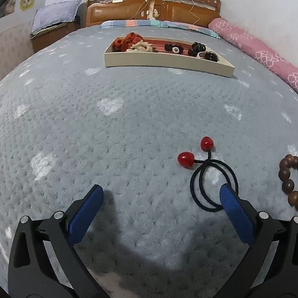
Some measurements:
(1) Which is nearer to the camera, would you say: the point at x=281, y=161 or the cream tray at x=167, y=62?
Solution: the point at x=281, y=161
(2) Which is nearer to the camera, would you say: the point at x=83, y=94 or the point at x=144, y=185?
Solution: the point at x=144, y=185
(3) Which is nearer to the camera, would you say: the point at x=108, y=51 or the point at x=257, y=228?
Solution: the point at x=257, y=228
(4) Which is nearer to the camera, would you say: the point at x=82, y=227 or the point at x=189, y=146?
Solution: the point at x=82, y=227
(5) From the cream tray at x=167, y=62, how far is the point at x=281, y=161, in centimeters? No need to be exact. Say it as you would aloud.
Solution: thirty centimetres
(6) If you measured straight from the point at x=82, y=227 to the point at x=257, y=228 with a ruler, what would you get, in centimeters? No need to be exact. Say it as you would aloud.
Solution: ten centimetres
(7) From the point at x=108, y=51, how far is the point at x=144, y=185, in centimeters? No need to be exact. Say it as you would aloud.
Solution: thirty-four centimetres
